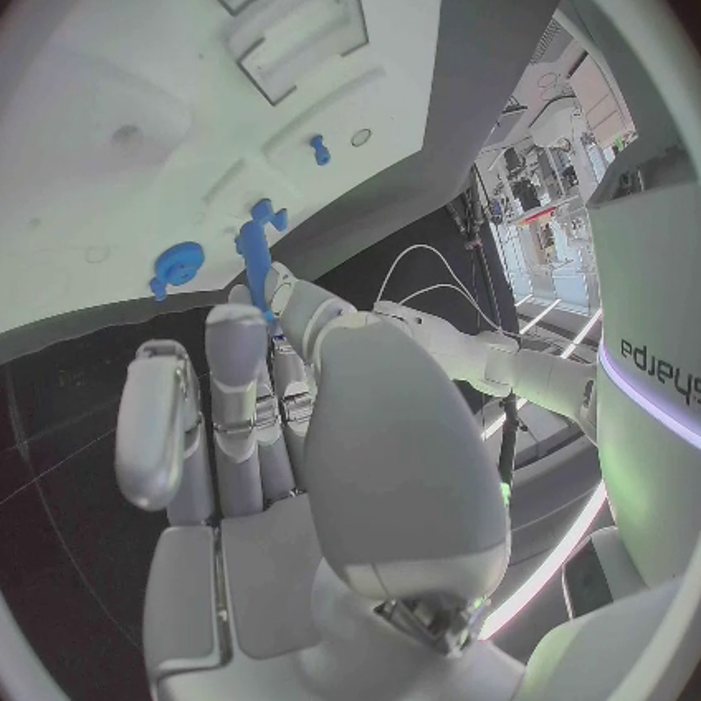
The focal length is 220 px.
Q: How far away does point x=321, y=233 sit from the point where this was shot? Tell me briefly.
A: I'd estimate 42.3 cm.
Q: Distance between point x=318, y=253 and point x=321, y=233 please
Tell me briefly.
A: Approximately 10.4 cm.
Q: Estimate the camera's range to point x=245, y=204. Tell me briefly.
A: It's 20.0 cm away.
